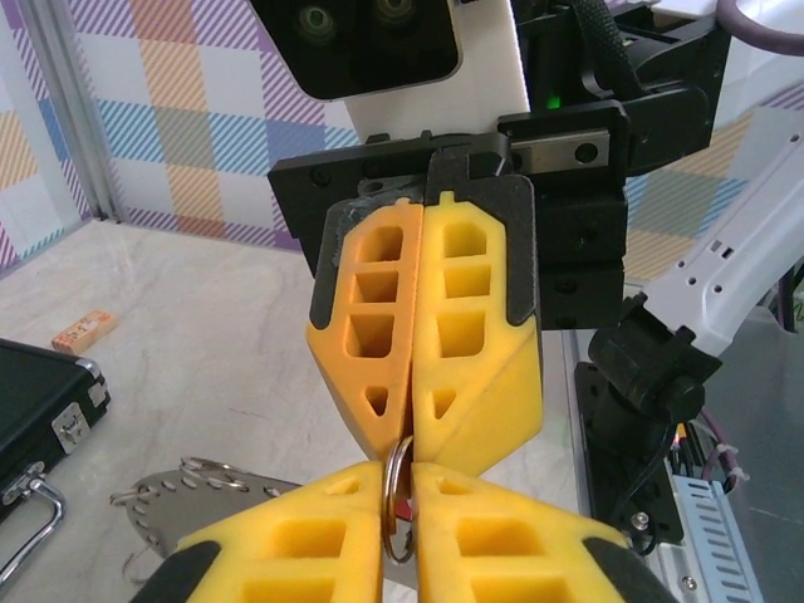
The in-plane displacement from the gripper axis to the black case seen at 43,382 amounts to 29.3 cm to the left and 16.6 cm down.
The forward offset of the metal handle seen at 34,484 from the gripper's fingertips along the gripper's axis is 21.0 cm.
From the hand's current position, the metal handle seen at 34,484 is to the left.
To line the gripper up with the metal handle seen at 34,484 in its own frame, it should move 27.9 cm to the left and 21.9 cm down.
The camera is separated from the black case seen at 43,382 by 40.7 cm.
